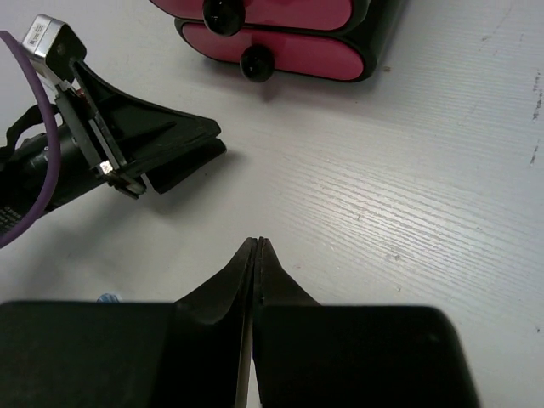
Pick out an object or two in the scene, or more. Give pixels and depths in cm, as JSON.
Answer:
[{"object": "drawers", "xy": [280, 42], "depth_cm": 26.5}]

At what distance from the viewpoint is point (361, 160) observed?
0.268 metres

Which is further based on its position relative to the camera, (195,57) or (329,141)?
(195,57)

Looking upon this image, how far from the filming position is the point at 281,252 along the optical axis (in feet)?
0.902

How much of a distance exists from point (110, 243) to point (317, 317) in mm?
361

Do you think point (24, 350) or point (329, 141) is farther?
point (329, 141)

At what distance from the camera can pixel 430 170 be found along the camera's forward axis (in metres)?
0.246

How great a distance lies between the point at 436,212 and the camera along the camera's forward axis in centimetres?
23.8

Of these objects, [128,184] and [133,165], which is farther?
[128,184]

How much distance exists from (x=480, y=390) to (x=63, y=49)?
40.0 centimetres

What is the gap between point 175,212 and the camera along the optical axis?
0.326m

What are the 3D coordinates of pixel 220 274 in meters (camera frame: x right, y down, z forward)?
(-0.015, 0.019, 0.097)

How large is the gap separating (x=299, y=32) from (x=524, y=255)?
217 millimetres

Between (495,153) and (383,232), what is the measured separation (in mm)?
95

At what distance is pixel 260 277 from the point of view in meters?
0.097

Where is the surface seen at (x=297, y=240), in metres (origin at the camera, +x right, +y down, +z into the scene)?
(0.020, 0.025, 0.272)

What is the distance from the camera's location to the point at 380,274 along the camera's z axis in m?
0.242

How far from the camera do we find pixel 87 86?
25.2 centimetres
